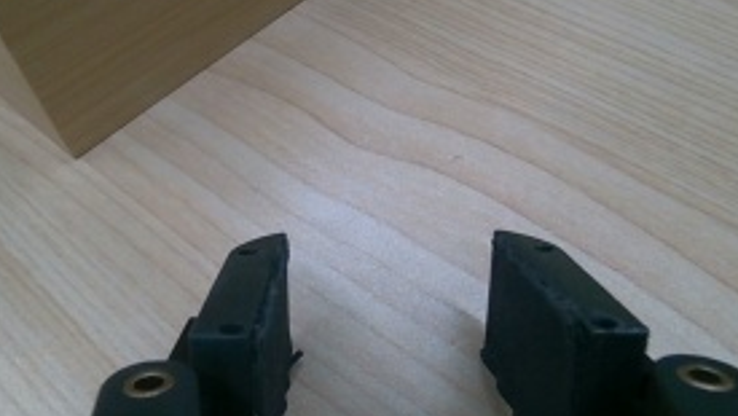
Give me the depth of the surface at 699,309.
4.5 in.
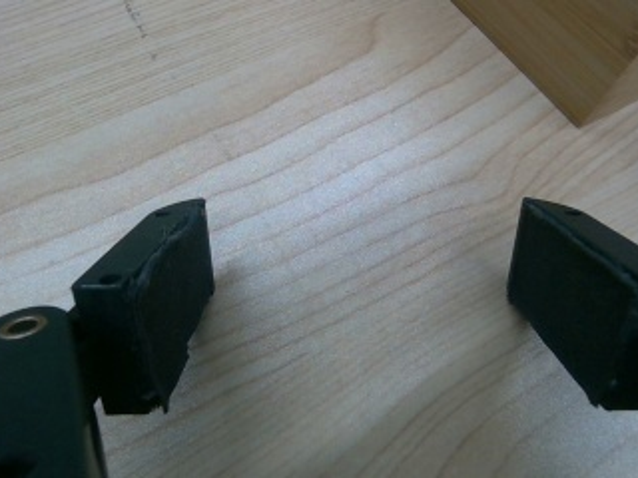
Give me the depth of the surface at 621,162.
4.7 in.
